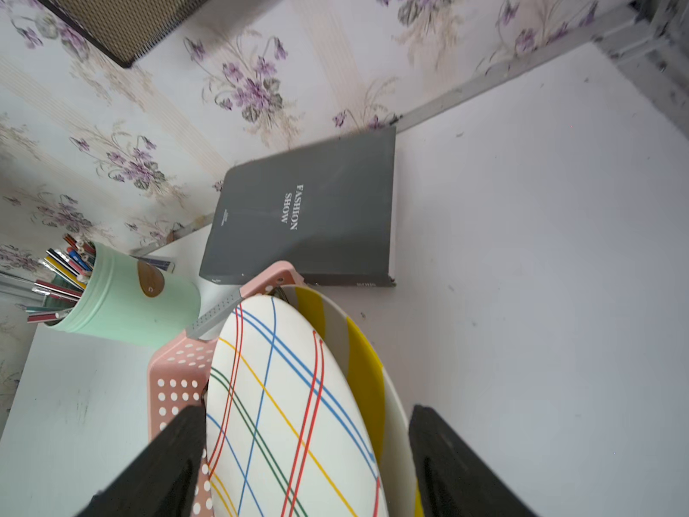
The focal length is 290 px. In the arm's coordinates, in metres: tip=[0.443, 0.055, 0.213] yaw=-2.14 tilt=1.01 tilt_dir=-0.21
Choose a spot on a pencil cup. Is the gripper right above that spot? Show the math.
Pencil cup: at (137, 306)
Where the gripper would land: (385, 416)
Gap right in the picture ≈ -0.307 m
Gap up in the picture ≈ 0.109 m
Picture right, in the arm's axes = (cos(yaw), sin(yaw)) = (cos(-2.14), sin(-2.14)) = (-0.539, -0.842)
Picture up, in the arm's axes = (-sin(yaw), cos(yaw)) = (0.842, -0.539)
Move = gap right * picture right + gap up * picture up = -0.307 * (-0.539, -0.842) + 0.109 * (0.842, -0.539) = (0.257, 0.200) m
New position = tip + move = (0.443, 0.055) + (0.257, 0.200) = (0.700, 0.255) m
Distance to move = sqrt(0.257^2 + 0.200^2) = 0.326 m
Lined up (within 0.02 m)? 0.326 >= 0.02, so no
